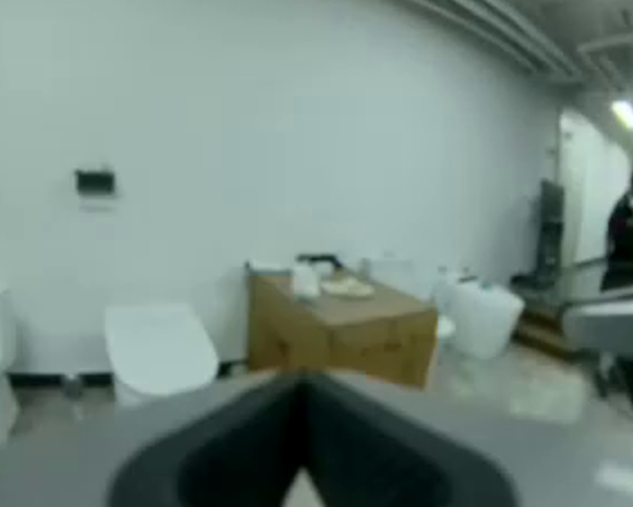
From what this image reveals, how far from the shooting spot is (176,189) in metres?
1.508

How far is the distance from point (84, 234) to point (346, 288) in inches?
48.36

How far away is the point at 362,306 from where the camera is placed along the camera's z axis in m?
1.373

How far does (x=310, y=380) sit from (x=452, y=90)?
276.6cm

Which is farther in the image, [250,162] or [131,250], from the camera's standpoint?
[250,162]

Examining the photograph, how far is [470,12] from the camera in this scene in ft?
6.866

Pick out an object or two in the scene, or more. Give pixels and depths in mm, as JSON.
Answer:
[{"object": "white wall", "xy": [135, 54], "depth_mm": 1253}]

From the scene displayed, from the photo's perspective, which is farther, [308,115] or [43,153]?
[308,115]

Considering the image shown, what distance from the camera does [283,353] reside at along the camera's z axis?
1441mm

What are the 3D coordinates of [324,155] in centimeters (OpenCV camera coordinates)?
(4.8, -55.8, 187.6)

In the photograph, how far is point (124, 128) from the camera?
1.320 meters

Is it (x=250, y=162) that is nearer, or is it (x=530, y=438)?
(x=530, y=438)

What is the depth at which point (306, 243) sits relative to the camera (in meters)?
1.946

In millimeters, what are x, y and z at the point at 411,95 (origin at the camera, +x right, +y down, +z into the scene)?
(671, -1073, 2124)

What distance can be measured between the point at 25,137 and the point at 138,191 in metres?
0.566

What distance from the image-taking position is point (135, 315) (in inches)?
53.19

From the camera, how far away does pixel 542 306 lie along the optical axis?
8.798 feet

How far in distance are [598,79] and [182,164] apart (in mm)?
4286
